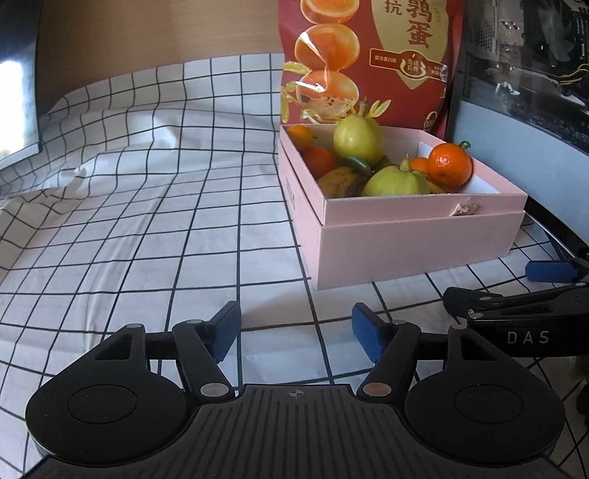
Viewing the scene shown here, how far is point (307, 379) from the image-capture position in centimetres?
13.0

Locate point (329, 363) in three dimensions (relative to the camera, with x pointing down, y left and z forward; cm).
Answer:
(6.5, -1.8, 13.8)

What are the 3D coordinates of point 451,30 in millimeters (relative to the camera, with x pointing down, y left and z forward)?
(-304, -224, 256)

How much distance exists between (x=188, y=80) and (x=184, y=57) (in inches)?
1.68

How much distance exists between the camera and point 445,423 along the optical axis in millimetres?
44

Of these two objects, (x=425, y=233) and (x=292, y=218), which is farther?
(x=292, y=218)

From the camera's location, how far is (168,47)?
32.4cm

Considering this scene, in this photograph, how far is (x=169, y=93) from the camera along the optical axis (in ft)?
1.21

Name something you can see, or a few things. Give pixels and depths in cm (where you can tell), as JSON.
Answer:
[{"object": "plain tan wall", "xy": [147, 33], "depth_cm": 29.9}, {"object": "black grid", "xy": [154, 220], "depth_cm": 25.4}, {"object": "dark screen", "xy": [16, 74]}]

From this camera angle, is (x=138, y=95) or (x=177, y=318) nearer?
(x=177, y=318)

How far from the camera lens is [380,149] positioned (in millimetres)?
279

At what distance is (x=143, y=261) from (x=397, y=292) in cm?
19.8

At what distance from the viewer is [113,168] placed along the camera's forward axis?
12.61 inches

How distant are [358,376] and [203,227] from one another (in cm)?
18.5

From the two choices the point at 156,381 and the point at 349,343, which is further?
the point at 349,343

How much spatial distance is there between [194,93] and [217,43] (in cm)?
9.2

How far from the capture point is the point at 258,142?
38.9cm

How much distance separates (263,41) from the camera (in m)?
0.35
